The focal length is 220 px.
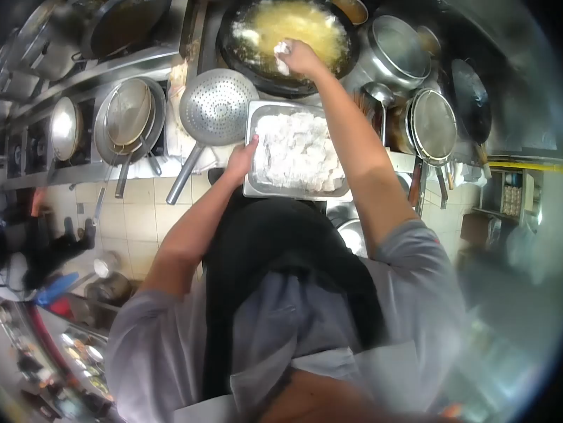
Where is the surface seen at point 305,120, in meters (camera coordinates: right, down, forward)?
(0.076, -0.270, 0.603)

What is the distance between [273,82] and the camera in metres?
0.55

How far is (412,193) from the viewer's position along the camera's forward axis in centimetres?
57.4

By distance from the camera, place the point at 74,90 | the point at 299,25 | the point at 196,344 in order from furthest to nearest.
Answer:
the point at 74,90 > the point at 299,25 > the point at 196,344

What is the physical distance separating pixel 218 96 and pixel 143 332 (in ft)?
2.28

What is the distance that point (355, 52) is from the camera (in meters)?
0.54

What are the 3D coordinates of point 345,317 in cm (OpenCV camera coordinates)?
(7.0, 11.3, 20.5)

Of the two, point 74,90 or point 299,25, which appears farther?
point 74,90

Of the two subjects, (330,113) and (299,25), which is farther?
(299,25)

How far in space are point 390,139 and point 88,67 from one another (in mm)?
1266

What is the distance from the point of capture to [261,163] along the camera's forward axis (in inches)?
24.32

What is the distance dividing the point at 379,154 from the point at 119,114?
0.85 meters

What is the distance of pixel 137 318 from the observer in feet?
0.67

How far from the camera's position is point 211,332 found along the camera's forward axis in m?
0.19

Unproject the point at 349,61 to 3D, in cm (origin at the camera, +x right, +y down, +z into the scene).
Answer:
(23.3, -47.3, 54.9)

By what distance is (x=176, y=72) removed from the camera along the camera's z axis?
61.2 cm

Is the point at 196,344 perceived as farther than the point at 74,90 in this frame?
No

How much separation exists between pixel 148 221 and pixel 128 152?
0.97 metres

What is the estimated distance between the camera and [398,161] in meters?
0.77

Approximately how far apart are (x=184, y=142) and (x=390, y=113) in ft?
2.51

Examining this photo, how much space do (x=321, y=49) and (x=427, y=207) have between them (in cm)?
179.7

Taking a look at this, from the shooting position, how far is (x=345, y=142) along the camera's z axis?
0.39 m

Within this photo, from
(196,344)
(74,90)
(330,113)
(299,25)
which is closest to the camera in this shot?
(196,344)
